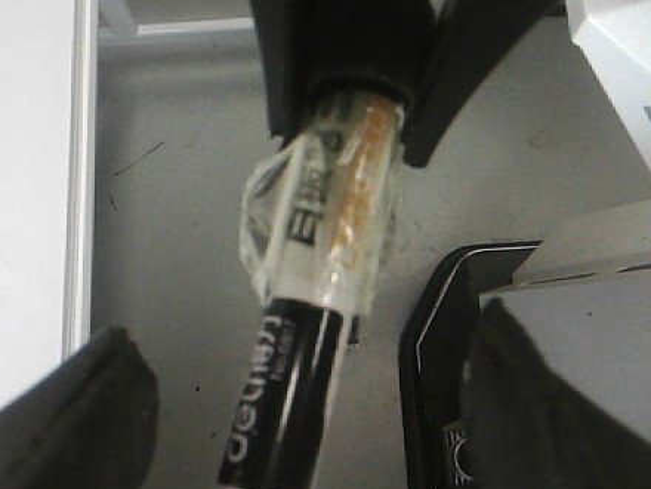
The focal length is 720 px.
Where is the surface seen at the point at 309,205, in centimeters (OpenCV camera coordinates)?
(-0.2, -0.6, 11.5)

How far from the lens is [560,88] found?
1.217 meters

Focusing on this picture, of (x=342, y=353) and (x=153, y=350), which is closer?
(x=342, y=353)

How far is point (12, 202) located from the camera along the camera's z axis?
0.378m

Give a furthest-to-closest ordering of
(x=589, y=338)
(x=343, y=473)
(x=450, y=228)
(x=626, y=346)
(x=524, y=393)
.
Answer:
(x=450, y=228), (x=343, y=473), (x=589, y=338), (x=626, y=346), (x=524, y=393)

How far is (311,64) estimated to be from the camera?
12.3 cm

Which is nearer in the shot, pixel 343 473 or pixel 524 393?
pixel 524 393

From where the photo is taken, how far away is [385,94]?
121mm

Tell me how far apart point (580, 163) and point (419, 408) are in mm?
491

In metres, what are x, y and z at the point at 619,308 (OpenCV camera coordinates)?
(0.251, 0.055, 0.634)

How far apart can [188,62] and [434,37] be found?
3.762 feet

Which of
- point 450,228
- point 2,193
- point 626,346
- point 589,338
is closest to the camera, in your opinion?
point 2,193

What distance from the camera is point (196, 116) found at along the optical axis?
1.181m

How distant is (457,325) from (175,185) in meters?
0.496

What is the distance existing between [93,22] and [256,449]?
1.306 ft

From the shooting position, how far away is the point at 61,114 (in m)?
0.417

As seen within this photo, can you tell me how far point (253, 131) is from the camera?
1.175 meters

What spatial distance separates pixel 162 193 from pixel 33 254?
774 mm

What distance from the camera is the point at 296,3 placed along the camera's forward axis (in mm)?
110

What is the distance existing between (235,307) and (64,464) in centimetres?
101.8

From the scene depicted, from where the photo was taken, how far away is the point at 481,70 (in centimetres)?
11.4

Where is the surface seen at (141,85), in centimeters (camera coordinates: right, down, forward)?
(-30.6, -26.4, 119.1)

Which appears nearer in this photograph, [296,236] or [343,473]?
[296,236]
